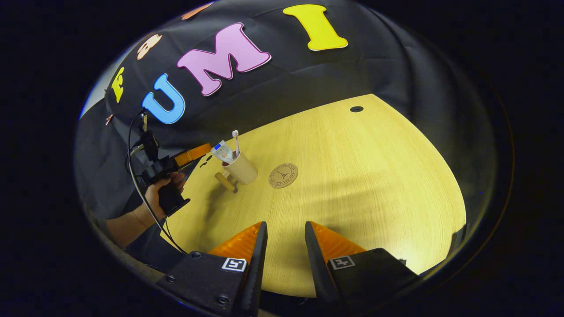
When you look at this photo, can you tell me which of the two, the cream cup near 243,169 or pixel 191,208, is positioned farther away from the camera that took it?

pixel 191,208

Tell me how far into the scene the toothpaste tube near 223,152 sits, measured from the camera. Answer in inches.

14.9 inches

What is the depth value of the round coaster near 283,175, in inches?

15.6 inches

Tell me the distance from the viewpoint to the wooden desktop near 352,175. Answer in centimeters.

28.4 centimeters

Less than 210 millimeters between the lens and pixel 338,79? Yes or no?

no

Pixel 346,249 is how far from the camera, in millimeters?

83 millimeters

